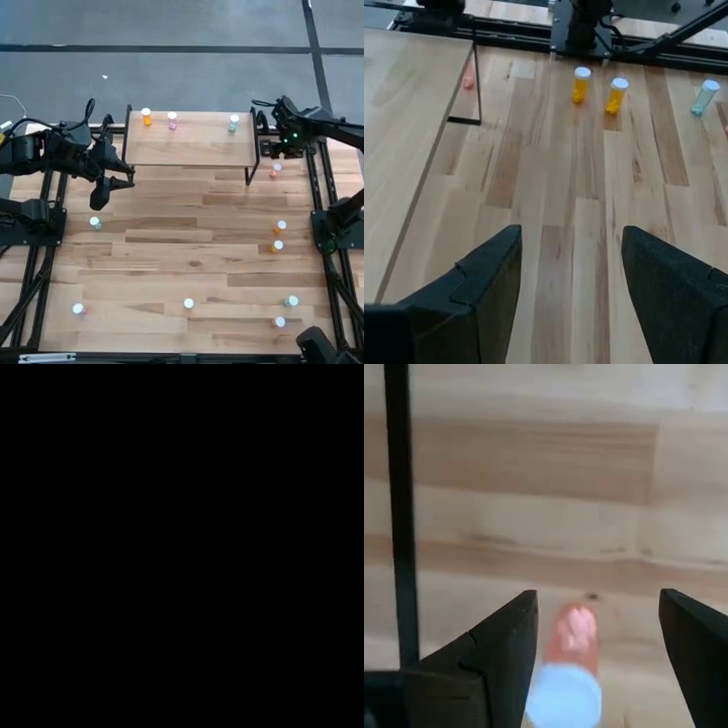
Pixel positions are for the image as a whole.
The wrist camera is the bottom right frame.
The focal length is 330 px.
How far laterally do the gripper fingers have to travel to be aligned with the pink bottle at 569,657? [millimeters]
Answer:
12 mm to the left
